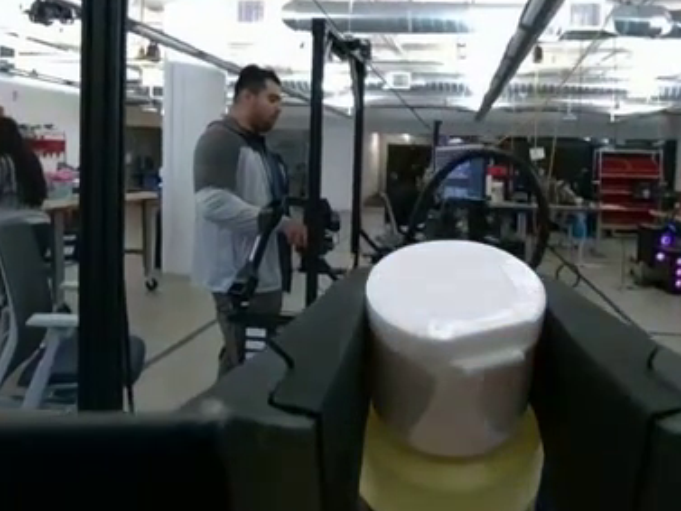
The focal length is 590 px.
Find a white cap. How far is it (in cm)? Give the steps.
Position in the image: (456, 297)
Edge pixels: (456, 241), (456, 455)
Span in pixels = 455 - 241 = 214 px
True span ≈ 3.4 cm
Depth = focal length · true span / span in pixels = 590 · 3.4 / 214 = 9.4 cm
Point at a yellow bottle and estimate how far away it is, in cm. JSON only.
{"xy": [423, 490], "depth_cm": 8.9}
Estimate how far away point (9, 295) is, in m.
2.244
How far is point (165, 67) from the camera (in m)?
5.330
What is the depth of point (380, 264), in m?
0.097
